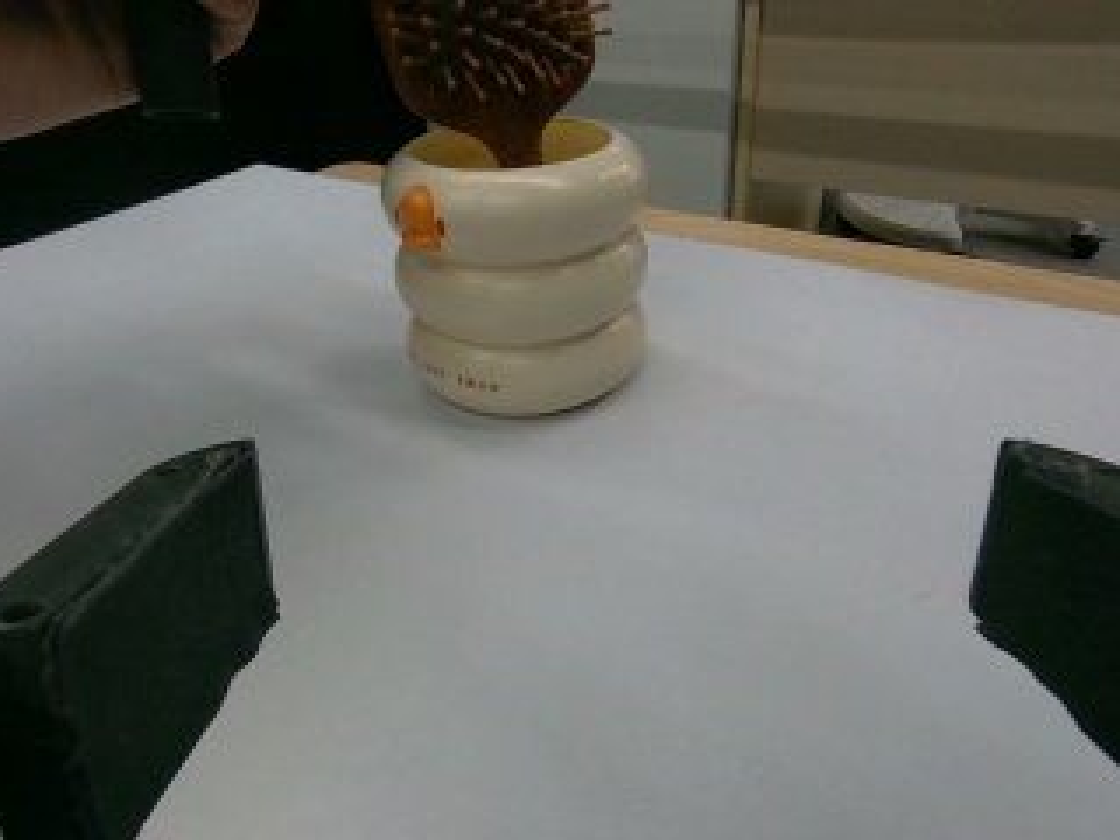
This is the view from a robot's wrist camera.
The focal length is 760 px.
Tell me how far into the scene the cream holder sits, measured from the camera. Use a full sentence.
The scene depth at the cream holder is 27.5 centimeters.
How wide do my fingers need to spread to hold the cream holder? Use a full sentence.
Side to side, the width of the cream holder is about 9.7 centimeters.
